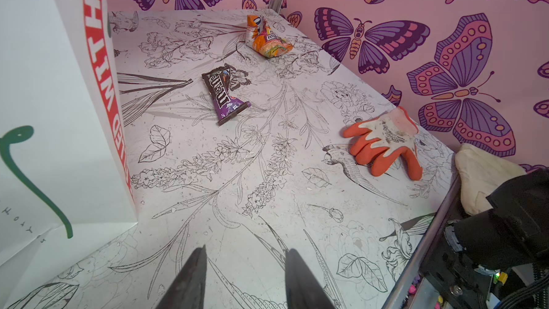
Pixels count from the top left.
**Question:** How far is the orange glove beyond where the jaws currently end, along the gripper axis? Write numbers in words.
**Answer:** Thirty centimetres

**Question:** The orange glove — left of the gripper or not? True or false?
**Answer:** False

